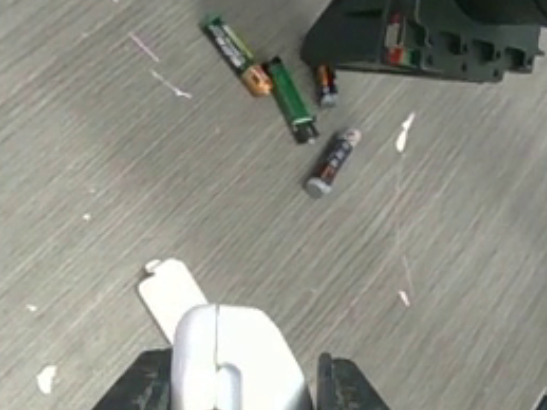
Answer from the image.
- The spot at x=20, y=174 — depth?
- Estimated at 0.359 metres.
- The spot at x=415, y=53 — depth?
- Estimated at 0.369 metres.
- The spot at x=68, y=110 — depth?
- Estimated at 0.379 metres.
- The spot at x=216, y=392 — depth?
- Estimated at 0.119 metres.
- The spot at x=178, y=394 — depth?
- Estimated at 0.120 metres.
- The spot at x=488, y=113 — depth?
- Estimated at 0.524 metres.
